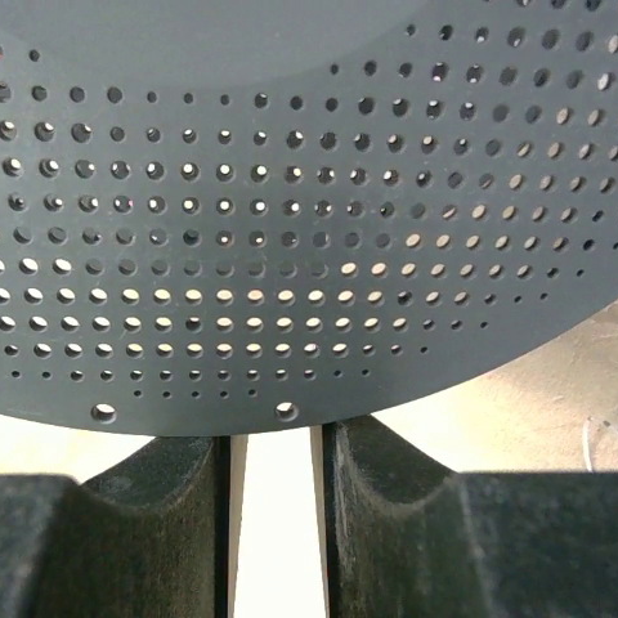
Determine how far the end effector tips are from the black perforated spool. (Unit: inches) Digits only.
3.3
